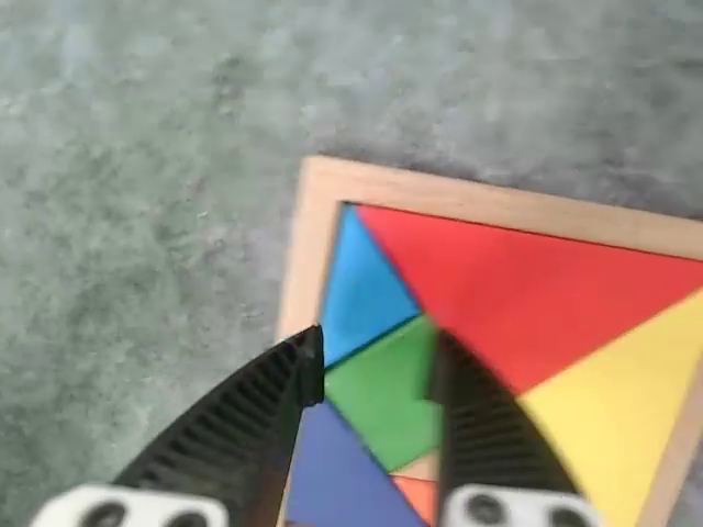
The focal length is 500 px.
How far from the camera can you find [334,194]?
0.423 feet

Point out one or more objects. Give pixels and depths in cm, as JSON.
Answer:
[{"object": "light blue triangle", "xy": [363, 291], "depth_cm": 13.3}, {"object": "square wooden tray", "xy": [312, 246], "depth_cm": 13.3}, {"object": "red triangle", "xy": [528, 291], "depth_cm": 13.0}, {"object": "yellow triangle", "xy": [605, 423], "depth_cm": 13.6}]

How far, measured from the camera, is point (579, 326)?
0.428 feet

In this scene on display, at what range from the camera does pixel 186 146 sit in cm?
13.8

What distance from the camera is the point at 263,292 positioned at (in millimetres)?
145

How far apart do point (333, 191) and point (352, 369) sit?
0.162 feet

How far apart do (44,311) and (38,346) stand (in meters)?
0.012

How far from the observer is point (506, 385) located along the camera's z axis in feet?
0.342

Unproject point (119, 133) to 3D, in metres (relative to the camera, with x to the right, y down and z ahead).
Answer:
(-0.063, -0.034, 0.139)

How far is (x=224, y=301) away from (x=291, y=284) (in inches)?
0.95

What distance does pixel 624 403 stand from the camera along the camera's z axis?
0.134m

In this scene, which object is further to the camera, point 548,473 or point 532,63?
point 532,63

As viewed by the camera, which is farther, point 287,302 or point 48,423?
point 48,423

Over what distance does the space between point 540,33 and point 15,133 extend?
0.472 feet

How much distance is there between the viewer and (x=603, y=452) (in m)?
0.138

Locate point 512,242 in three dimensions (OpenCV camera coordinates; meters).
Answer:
(0.042, -0.004, 0.127)

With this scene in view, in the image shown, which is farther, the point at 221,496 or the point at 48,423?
the point at 48,423

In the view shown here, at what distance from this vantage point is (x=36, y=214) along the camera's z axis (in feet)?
0.478
